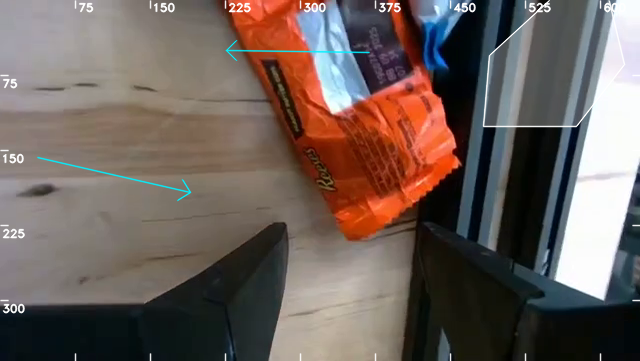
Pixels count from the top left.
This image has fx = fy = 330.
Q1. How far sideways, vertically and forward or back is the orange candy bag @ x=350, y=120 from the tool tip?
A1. 0.4 cm to the left / 3.9 cm up / 0.5 cm back

